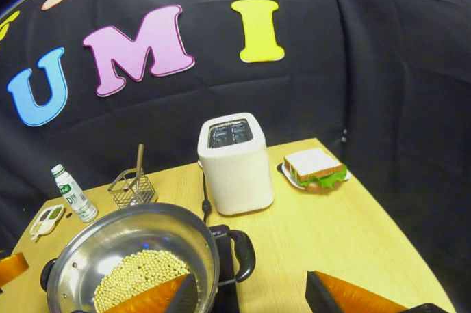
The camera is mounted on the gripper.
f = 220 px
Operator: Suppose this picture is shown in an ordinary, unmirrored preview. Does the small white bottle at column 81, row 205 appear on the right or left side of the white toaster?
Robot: left
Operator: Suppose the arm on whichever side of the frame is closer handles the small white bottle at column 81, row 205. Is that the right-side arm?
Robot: no
